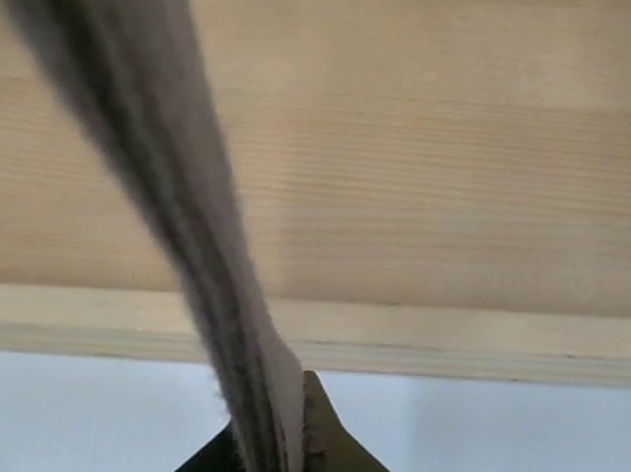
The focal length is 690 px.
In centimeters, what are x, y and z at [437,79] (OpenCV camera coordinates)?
(6.0, -7.7, 34.9)

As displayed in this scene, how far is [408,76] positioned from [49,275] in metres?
0.197

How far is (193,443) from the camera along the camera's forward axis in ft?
0.920

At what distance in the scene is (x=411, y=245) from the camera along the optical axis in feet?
1.032

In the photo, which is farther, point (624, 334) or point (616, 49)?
point (616, 49)

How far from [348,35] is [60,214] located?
0.168 metres

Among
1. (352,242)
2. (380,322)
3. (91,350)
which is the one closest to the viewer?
(380,322)

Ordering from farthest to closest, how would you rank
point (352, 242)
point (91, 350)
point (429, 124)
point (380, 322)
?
point (429, 124), point (352, 242), point (91, 350), point (380, 322)

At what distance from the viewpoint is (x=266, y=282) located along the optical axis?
1.003 feet

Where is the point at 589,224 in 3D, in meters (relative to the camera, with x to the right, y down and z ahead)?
(0.126, -0.005, 0.321)

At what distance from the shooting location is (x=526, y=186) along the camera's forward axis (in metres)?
0.328

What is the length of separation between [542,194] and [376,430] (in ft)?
0.444

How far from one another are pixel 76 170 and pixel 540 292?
22.2 cm

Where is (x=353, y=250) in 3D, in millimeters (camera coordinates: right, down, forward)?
(17, 7, 313)

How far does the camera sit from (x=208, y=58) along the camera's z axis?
350mm

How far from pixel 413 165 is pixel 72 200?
0.530ft

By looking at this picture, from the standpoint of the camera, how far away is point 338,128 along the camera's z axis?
0.337m

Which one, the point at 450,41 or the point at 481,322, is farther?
the point at 450,41

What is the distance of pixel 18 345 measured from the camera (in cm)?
28.0

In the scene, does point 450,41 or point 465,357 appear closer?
point 465,357

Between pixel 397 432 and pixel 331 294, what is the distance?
0.218 ft

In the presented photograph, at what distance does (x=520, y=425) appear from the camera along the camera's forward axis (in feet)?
0.944

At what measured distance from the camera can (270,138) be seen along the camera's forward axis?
334 millimetres
